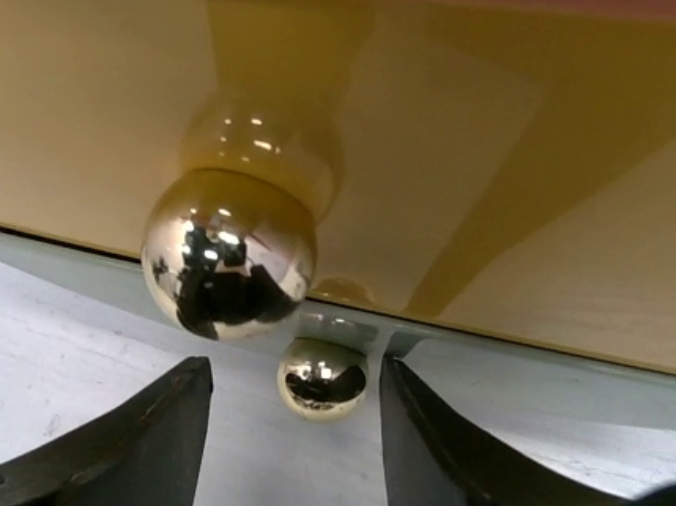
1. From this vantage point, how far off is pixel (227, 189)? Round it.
7 centimetres.
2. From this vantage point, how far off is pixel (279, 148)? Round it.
7 centimetres.
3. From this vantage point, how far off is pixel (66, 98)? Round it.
7 centimetres.
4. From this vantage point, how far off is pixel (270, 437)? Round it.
20 centimetres.
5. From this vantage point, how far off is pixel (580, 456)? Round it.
19 centimetres.
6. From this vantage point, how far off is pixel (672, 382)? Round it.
11 centimetres.
